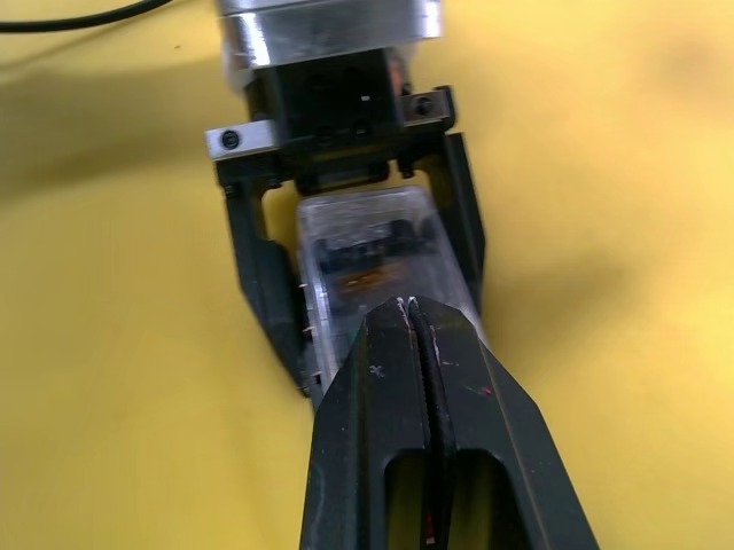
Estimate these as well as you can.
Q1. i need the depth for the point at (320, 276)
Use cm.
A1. 13.1 cm

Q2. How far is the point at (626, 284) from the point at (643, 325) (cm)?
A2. 1.5 cm

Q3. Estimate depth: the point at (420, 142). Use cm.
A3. 15.3 cm

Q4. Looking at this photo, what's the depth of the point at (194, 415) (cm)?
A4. 13.7 cm

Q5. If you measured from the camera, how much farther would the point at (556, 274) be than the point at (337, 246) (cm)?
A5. 2.2 cm

